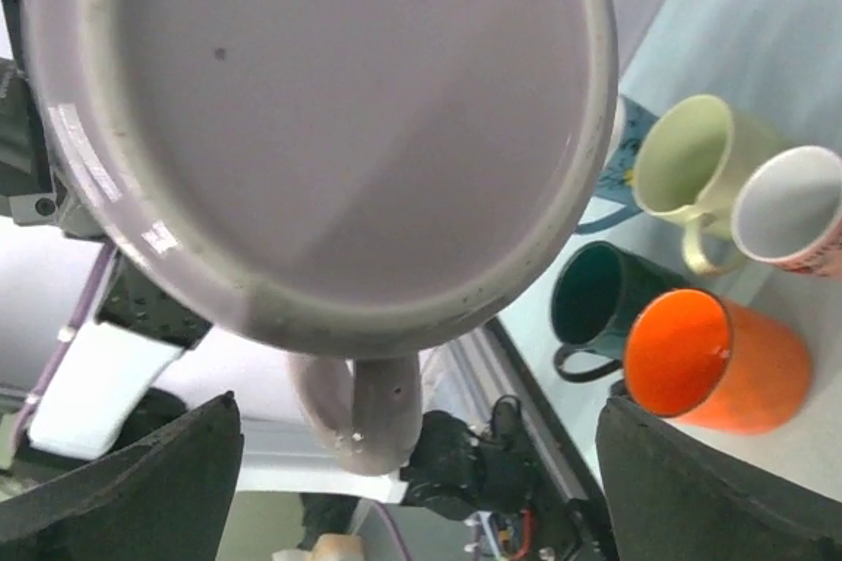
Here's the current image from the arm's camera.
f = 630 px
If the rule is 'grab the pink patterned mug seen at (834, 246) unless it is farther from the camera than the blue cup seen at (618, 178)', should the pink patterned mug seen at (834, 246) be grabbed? yes
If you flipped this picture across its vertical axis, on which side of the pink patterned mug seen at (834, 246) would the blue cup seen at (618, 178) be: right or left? right
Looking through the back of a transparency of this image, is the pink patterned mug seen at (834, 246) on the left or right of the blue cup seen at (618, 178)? left
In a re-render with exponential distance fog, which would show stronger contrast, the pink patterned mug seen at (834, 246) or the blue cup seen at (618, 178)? the pink patterned mug
